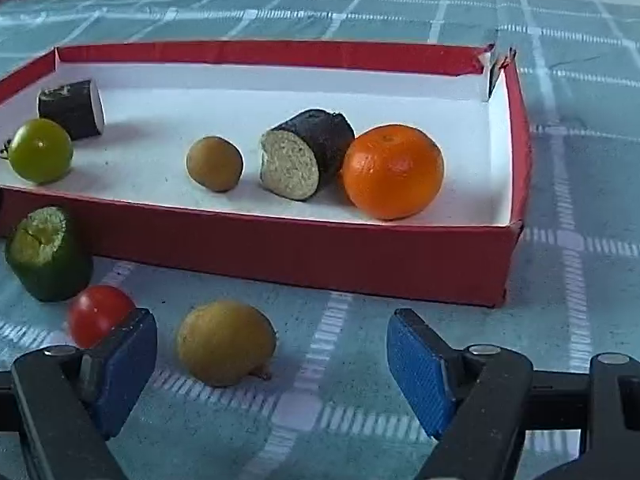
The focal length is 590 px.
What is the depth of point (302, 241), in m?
0.205
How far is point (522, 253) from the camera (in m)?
0.225
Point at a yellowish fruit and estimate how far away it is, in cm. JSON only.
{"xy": [227, 343], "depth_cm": 17.5}
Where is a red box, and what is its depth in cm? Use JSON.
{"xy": [280, 253], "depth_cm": 21.2}
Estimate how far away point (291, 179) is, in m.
0.268
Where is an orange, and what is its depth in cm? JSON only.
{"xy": [392, 169], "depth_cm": 24.0}
